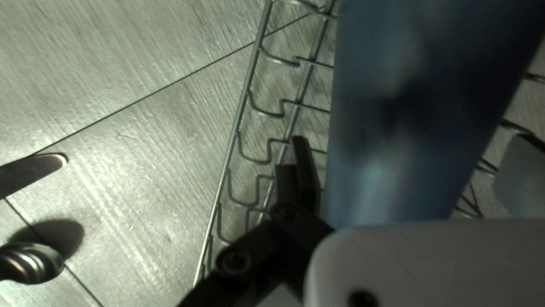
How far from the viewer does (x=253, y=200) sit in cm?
24.5

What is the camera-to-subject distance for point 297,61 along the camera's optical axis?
211 mm

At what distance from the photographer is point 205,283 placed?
96 millimetres

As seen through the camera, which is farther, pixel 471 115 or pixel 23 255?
pixel 23 255

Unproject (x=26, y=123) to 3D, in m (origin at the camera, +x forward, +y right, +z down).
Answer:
(0.215, -0.161, -0.020)

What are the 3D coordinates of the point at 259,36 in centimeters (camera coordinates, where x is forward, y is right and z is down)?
(19.1, -0.8, -6.7)

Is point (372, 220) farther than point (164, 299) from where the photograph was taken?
No

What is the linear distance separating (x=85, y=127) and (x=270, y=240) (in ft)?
0.568

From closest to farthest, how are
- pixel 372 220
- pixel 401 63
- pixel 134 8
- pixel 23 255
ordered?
pixel 401 63 < pixel 372 220 < pixel 134 8 < pixel 23 255

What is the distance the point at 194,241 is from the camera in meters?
0.256

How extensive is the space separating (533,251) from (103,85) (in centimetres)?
22.2

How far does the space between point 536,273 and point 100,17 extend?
0.740 feet

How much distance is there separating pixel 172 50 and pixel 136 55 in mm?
23

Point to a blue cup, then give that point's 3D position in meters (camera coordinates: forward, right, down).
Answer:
(426, 101), at (0.135, 0.062, -0.021)

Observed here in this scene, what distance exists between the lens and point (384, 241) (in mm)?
80

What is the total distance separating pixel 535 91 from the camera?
0.226 meters

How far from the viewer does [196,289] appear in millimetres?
95

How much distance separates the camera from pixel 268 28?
0.203 meters
